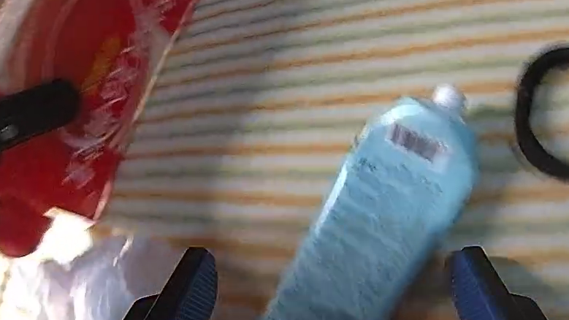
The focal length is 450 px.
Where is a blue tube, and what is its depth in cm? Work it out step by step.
Location: (374, 237)
Endpoints: (315, 218), (415, 279)
Span in the image = sqrt((415 - 315)**2 + (279 - 218)**2) = 117 px
Physical span ~ 3.4 cm
Distance = focal length * physical span / span in the image = 450 * 3.4 / 117 = 13.1 cm
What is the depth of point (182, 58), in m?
0.205
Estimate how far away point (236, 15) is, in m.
0.200
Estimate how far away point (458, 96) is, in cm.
12.5
